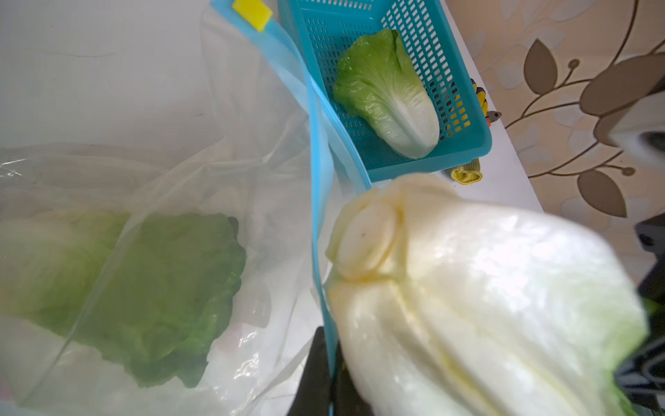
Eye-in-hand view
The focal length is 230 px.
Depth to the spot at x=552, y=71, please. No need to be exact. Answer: 51cm
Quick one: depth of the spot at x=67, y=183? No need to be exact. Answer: 23cm
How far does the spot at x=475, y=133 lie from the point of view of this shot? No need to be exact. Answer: 35cm
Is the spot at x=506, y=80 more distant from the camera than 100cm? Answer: No
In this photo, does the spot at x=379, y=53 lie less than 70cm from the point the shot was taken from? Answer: Yes
